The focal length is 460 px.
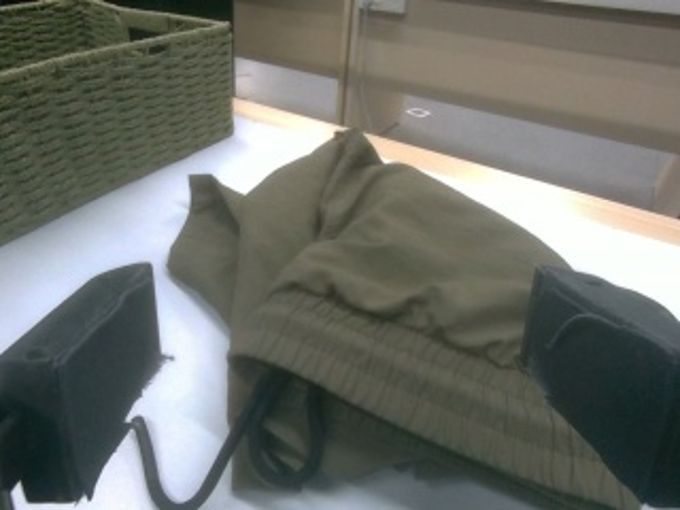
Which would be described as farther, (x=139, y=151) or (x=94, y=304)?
(x=139, y=151)

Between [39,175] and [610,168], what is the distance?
7.495ft

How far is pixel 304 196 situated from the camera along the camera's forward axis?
32.4cm

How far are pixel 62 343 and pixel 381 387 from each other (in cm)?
15.4

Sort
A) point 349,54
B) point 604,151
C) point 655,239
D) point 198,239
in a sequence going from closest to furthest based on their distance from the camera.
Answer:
point 198,239
point 655,239
point 349,54
point 604,151

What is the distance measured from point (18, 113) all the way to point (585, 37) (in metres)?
1.485

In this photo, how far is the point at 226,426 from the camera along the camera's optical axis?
23.3 cm

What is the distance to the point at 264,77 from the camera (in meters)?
2.197

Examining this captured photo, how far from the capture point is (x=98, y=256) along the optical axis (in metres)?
0.335

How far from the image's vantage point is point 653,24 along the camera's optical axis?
128.3cm

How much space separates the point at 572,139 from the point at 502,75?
1042mm

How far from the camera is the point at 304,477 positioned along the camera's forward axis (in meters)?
0.199

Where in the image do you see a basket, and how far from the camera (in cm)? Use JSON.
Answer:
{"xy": [7, 137], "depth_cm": 31.4}

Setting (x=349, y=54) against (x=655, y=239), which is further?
(x=349, y=54)

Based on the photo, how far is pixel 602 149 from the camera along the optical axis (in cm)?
227.1

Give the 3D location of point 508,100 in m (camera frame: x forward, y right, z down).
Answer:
(1.560, 0.547, -0.504)

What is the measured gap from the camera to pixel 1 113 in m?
0.305

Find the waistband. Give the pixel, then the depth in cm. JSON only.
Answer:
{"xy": [411, 372], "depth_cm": 20.5}

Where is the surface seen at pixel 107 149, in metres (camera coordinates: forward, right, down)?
(0.391, -0.207, -0.093)
